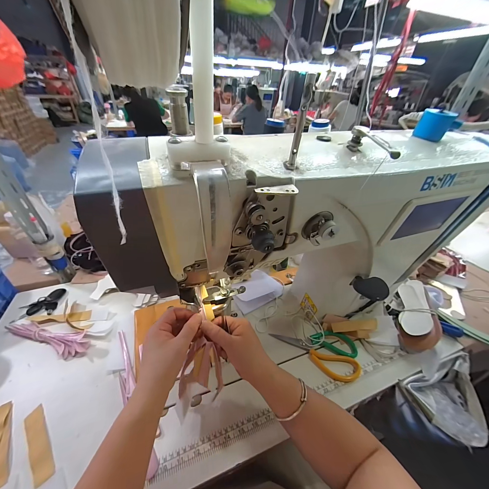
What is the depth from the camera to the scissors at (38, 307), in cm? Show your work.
Opposite edges: (9, 323), (65, 295)
Real size across the line of sight ≈ 16.2 cm
Size in pixels = √((65 - 9)² + (323 - 295)²) = 63 px
Focal length ≈ 210 px
Distance = focal length · real size / size in pixels = 210 · 16.2 / 63 = 54.0 cm
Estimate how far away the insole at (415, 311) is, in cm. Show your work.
Opposite edges: (409, 280), (418, 336)
Real size across the line of sight ≈ 14.6 cm
Size in pixels = √((418 - 409)² + (336 - 280)²) = 57 px
Distance = focal length · real size / size in pixels = 210 · 14.6 / 57 = 53.8 cm
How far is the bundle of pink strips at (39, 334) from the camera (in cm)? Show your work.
Opposite edges: (6, 329), (90, 345)
Real size across the line of sight ≈ 19.0 cm
Size in pixels = √((90 - 6)² + (345 - 329)²) = 86 px
Distance = focal length · real size / size in pixels = 210 · 19.0 / 86 = 46.4 cm
